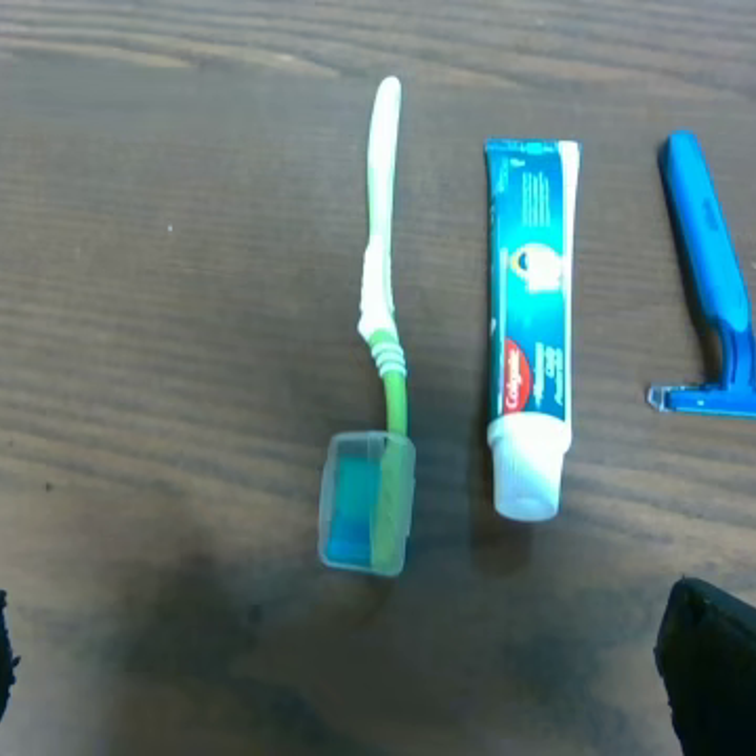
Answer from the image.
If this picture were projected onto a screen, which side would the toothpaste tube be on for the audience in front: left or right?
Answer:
Right
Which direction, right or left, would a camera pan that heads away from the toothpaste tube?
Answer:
Left
